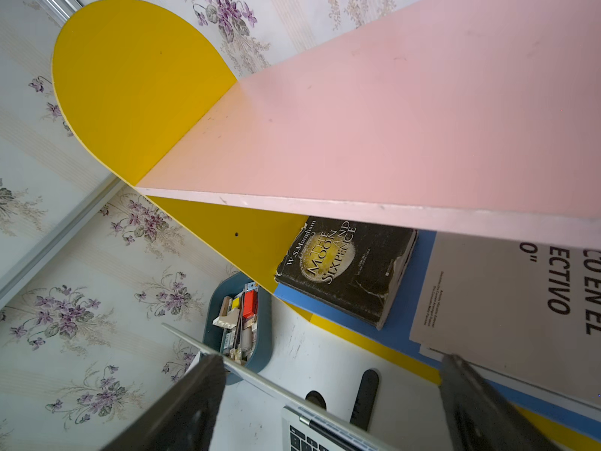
Estimate the depth separation of the surface at <98, 301> relative to the pink board @ <431, 117>.
1: 0.505 meters 2: 0.328 meters 3: 0.776 meters
Answer: 1
Estimate the depth separation of the surface at <328, 246> relative to the surface at <366, 313>.
1: 0.105 meters 2: 0.212 meters
Answer: 1
Estimate the depth separation of the surface at <523, 298> relative to the surface at <576, 59>.
1: 0.433 meters 2: 0.140 meters 3: 0.246 meters 4: 0.079 meters
Answer: 2
depth of the surface at <572, 388>
1: 0.345 meters 2: 0.174 meters
Answer: 2
what depth is the surface at <252, 204> at
1: 0.161 meters 2: 0.238 meters
Answer: 1
How far would I have to move to get from the surface at <576, 59> to the pink board @ <431, 117> in a straight line?
1: 0.051 meters 2: 0.073 meters
Answer: 1
What's the length of the vector from the surface at <366, 313> to the surface at <328, 246>?
1: 0.235 meters 2: 0.135 meters
Answer: 2
Distance from the surface at <523, 298> to the surface at <252, 204>?
1: 0.047 meters 2: 0.262 meters 3: 0.148 meters 4: 0.084 meters
Answer: 2
